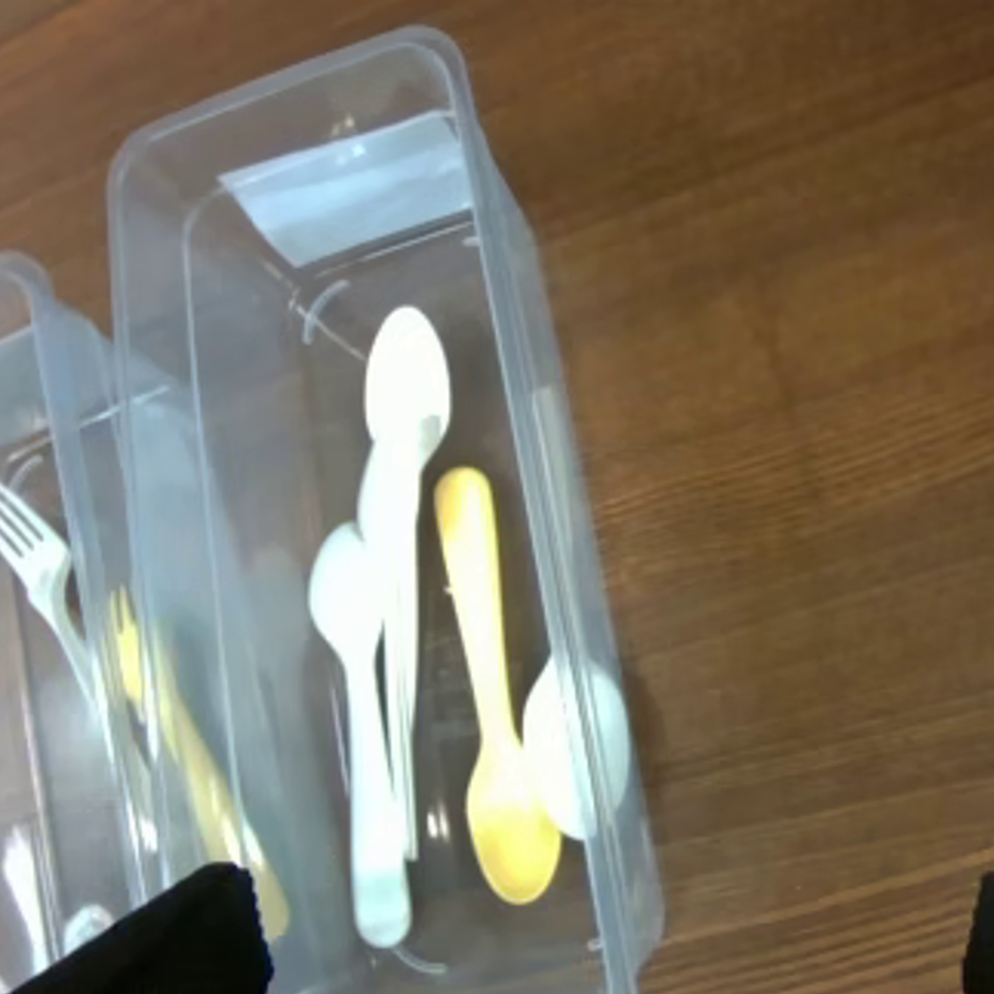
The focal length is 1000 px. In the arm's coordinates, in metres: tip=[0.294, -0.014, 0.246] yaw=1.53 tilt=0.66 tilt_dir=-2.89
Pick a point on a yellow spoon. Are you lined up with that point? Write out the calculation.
Yellow spoon: pixel (515, 835)
Where the gripper would land if it went straight down: (781, 801)
Offset right in the picture ≈ -0.091 m
Offset up in the picture ≈ -0.013 m
Picture right, in the arm's axes = (cos(yaw), sin(yaw)) = (cos(1.53), sin(1.53)) = (0.041, 0.999)
Picture up, in the arm's axes = (-sin(yaw), cos(yaw)) = (-0.999, 0.041)
Move = offset right × picture right + offset up × picture up = -0.091 × (0.041, 0.999) + (-0.013) × (-0.999, 0.041) = (0.009, -0.091) m
Goal = tip + move = (0.294, -0.014) + (0.009, -0.091) = (0.303, -0.105) m
Length of the move = √(0.009² + (-0.091)²) = 0.091 m
Lined up (within 0.02 m)? 0.091 ≥ 0.02, so no
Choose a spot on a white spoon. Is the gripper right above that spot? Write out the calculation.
White spoon: pixel (346, 601)
Where the gripper would land if it went straight down: (781, 801)
Offset right in the picture ≈ -0.165 m
Offset up in the picture ≈ 0.072 m
Picture right, in the arm's axes = (cos(yaw), sin(yaw)) = (cos(1.53), sin(1.53)) = (0.041, 0.999)
Picture up, in the arm's axes = (-sin(yaw), cos(yaw)) = (-0.999, 0.041)
Move = offset right × picture right + offset up × picture up = -0.165 × (0.041, 0.999) + 0.072 × (-0.999, 0.041) = (-0.079, -0.162) m
Goal = tip + move = (0.294, -0.014) + (-0.079, -0.162) = (0.215, -0.176) m
Length of the move = √((-0.079)² + (-0.162)²) = 0.180 m
Lined up (within 0.02 m)? 0.180 ≥ 0.02, so no
